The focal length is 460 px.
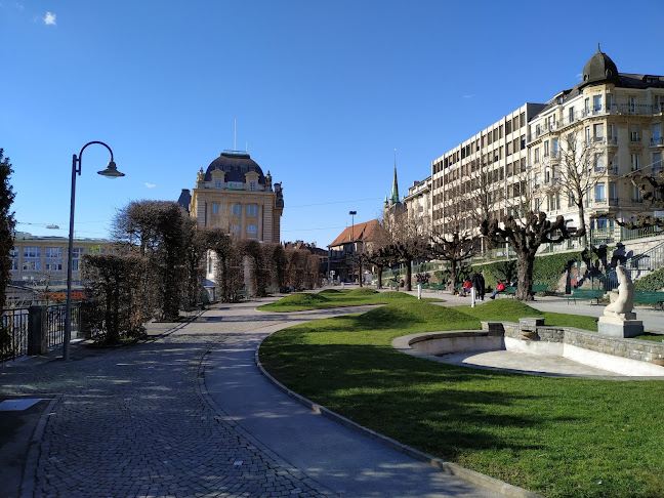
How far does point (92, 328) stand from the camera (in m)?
14.0

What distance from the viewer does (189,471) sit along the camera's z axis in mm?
4809

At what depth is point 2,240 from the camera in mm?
9609

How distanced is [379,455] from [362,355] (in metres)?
5.93

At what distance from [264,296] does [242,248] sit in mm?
5916

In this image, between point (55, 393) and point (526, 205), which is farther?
point (526, 205)

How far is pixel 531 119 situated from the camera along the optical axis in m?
60.7

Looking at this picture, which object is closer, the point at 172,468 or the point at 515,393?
the point at 172,468

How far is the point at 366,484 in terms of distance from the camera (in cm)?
441

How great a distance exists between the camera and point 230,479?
4.61 metres

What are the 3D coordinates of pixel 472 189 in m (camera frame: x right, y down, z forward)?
(15.32, -6.52, 50.09)

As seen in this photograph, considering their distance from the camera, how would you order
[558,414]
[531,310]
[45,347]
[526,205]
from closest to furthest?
[558,414], [45,347], [531,310], [526,205]

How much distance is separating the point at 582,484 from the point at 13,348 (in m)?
12.6

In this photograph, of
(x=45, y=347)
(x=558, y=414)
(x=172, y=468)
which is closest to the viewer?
(x=172, y=468)

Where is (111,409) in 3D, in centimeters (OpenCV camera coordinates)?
(-345, 251, 721)

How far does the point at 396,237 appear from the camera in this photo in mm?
61344

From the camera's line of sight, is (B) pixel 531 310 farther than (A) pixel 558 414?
Yes

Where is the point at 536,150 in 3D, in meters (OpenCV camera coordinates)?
(25.76, -12.46, 58.06)

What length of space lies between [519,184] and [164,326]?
46.0m

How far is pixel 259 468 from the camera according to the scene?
15.9 ft

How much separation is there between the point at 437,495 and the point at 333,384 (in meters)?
4.15

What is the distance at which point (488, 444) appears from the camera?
16.2 ft

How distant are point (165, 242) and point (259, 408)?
1596cm
